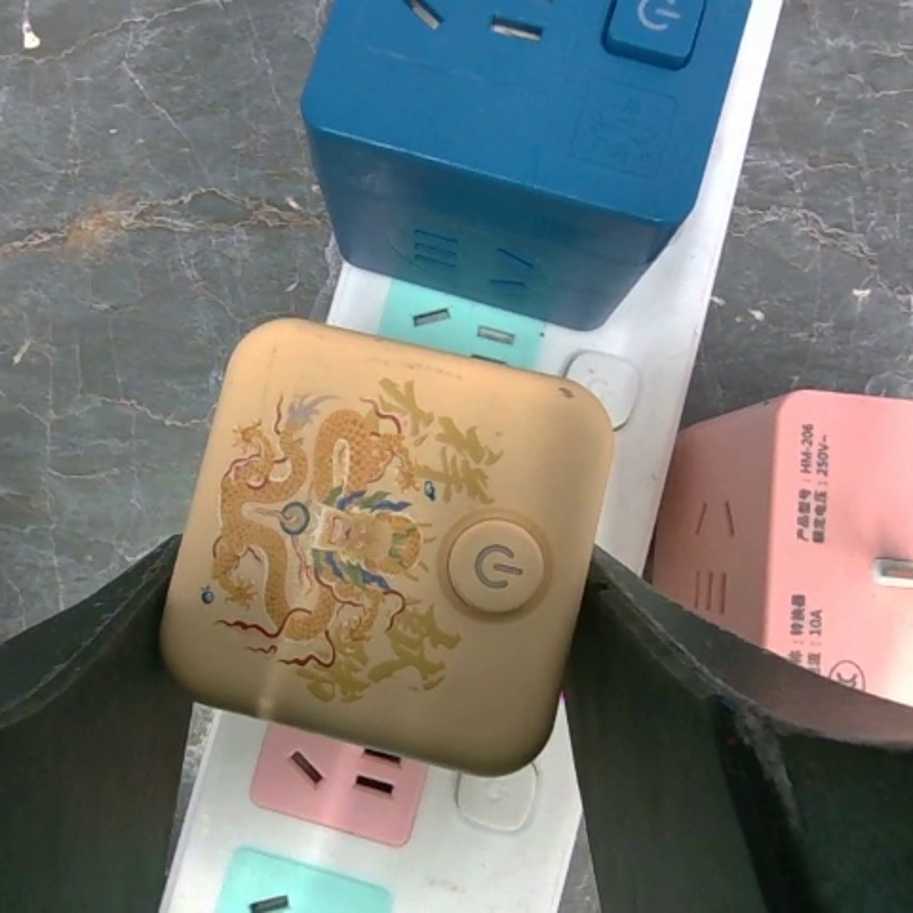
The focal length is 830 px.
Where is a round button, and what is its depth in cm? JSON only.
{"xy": [495, 556], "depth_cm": 10.7}
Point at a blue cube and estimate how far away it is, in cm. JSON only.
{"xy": [512, 118], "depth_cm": 11.7}
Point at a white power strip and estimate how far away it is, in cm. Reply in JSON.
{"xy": [466, 866], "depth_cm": 16.4}
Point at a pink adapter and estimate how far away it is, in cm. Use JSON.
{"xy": [887, 527], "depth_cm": 13.7}
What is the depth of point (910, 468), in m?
0.138
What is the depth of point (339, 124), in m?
0.118
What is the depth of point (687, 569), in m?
0.167
